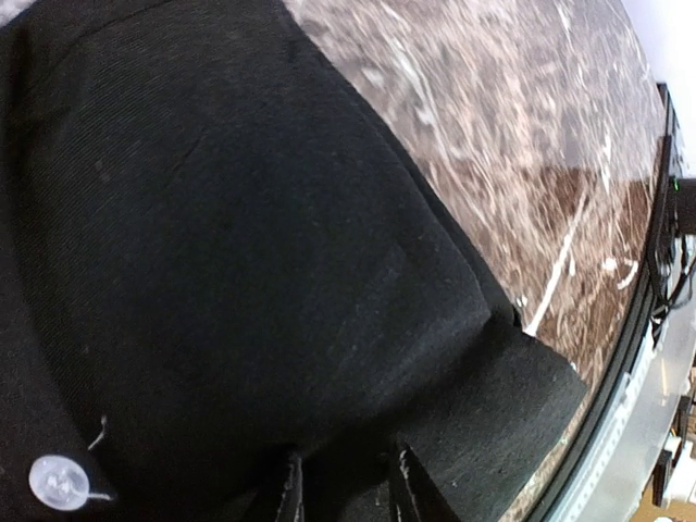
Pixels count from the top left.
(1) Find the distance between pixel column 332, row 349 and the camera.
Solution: The depth is 97 millimetres.
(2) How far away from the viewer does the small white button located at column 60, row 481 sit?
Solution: Looks like 64 millimetres.
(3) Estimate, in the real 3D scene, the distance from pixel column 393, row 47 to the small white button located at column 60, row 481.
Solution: Around 164 millimetres, point to point.
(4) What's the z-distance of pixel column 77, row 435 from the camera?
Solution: Roughly 69 millimetres from the viewpoint.
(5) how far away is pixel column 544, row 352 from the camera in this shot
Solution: It's roughly 125 millimetres from the lens.
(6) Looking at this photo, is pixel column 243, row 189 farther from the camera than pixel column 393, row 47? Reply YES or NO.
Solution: NO.
